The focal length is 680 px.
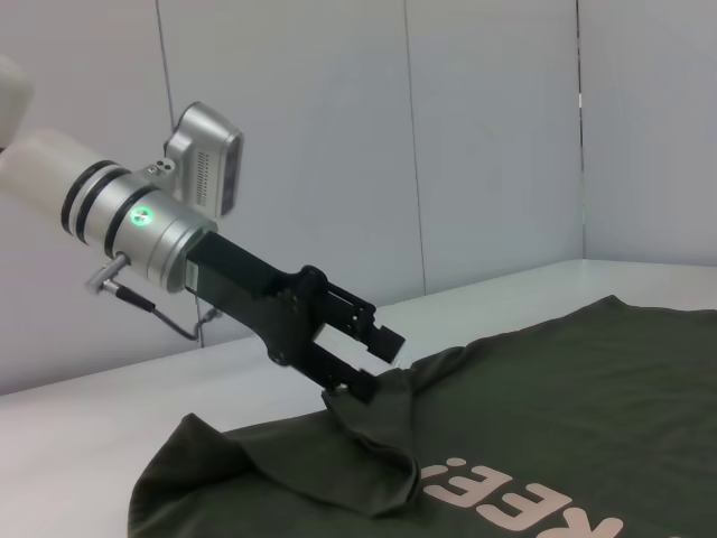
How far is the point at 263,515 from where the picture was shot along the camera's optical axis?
41.4 centimetres

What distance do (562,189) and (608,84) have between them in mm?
198

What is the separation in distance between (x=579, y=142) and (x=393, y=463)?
97.5cm

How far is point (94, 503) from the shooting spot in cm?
46.1

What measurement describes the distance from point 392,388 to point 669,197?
743mm

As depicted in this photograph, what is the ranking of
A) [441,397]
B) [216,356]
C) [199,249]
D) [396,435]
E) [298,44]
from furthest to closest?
[298,44] > [216,356] > [441,397] > [396,435] > [199,249]

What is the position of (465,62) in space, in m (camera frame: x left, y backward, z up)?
(-0.165, -1.120, 0.344)

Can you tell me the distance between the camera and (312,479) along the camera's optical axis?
0.454 metres

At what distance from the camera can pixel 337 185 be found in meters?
1.001

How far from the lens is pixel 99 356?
2.716 feet

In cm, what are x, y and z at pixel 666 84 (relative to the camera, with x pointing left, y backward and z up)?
(-49.1, -111.8, 30.5)

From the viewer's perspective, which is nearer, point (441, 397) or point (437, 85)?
point (441, 397)

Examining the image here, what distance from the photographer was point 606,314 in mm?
822

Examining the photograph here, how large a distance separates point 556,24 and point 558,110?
151 mm

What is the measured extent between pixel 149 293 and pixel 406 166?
44.1 centimetres

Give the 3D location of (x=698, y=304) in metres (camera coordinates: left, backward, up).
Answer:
(-0.416, -0.856, -0.041)

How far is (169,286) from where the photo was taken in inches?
17.84

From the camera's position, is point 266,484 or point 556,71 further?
point 556,71

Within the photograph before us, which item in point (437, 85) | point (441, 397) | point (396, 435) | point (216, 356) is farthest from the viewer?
point (437, 85)

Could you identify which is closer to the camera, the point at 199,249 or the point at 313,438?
the point at 199,249

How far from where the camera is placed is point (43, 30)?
2.546ft

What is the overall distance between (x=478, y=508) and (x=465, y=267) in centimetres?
76.9

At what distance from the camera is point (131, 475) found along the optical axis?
50.3 cm
